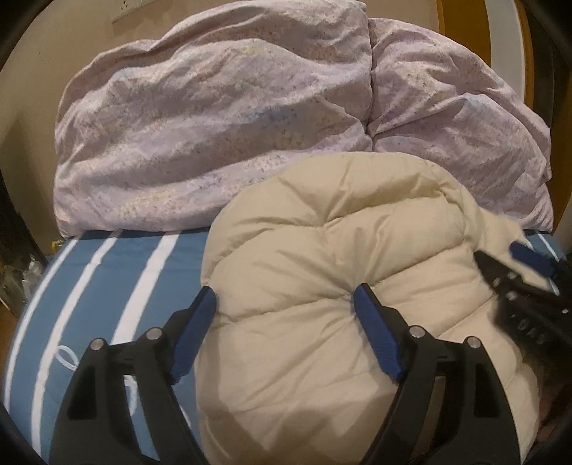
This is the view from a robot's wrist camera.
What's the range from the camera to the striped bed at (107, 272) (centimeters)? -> Approximately 23.2 centimeters.
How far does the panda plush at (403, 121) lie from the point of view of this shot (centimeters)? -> I don't see the panda plush anywhere in the frame.
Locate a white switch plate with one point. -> This image doesn't seem to have a white switch plate in it.
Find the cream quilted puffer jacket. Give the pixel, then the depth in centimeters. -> (340, 286), 11.2 centimeters
